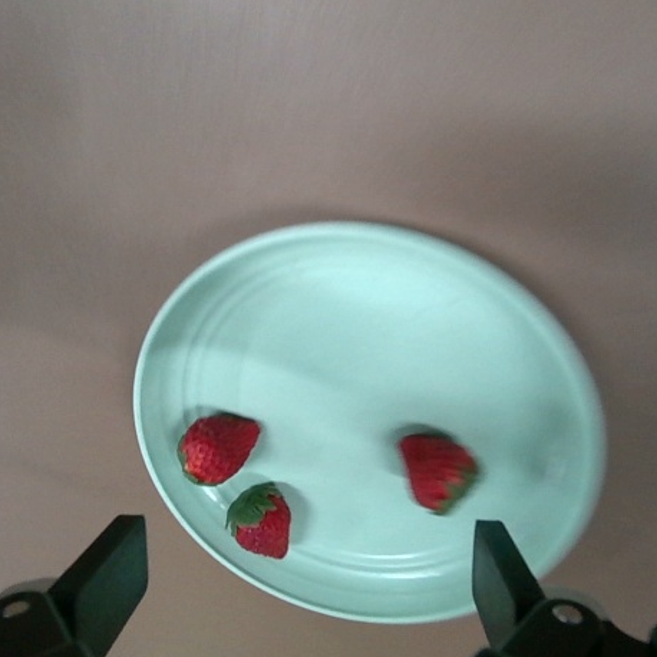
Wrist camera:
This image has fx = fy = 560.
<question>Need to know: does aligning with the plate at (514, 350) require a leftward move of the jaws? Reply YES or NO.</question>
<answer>NO</answer>
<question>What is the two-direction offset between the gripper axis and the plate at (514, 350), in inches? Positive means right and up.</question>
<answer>3.1, 2.1</answer>
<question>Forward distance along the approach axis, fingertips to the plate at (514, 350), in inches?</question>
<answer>2.6</answer>
